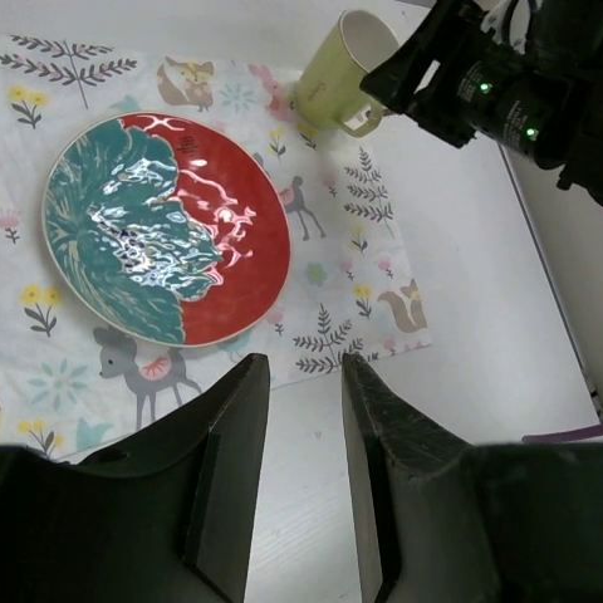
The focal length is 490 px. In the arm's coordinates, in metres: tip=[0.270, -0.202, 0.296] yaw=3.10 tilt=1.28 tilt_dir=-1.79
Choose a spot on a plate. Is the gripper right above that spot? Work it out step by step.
Plate: pixel (165, 220)
Where the gripper would land: (123, 435)
Offset right in the picture ≈ 0.009 m
Offset up in the picture ≈ 0.186 m
Picture right, in the arm's axes = (cos(yaw), sin(yaw)) = (cos(3.10), sin(3.10)) = (-0.999, 0.042)
Picture up, in the arm's axes = (-sin(yaw), cos(yaw)) = (-0.042, -0.999)
Move = offset right × picture right + offset up × picture up = 0.009 × (-0.999, 0.042) + 0.186 × (-0.042, -0.999) = (-0.017, -0.185) m
Target = tip + move = (0.270, -0.202) + (-0.017, -0.185) = (0.253, -0.387) m
Distance to move = √((-0.017)² + (-0.185)²) = 0.186 m
Lined up (within 0.02 m)? 0.186 ≥ 0.02, so no
